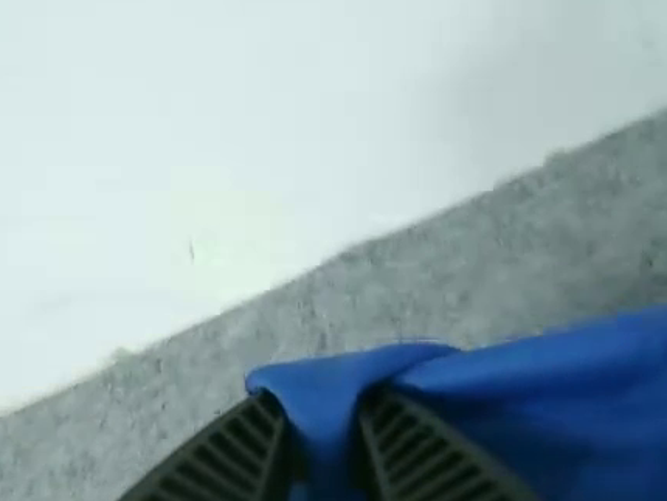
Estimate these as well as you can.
Prompt: Using depth, how far is pixel [394, 0] from pixel [349, 64]?
[1] 7 mm
[2] 30 mm
[3] 15 mm
Response: [2] 30 mm

Prompt: Does pixel [326, 114] lie beyond 500 mm of the camera?
[1] Yes
[2] No
Response: [2] No

Prompt: Pixel [326, 114] is how far from pixel [349, 421]?
[1] 199 mm
[2] 70 mm
[3] 118 mm
Response: [1] 199 mm

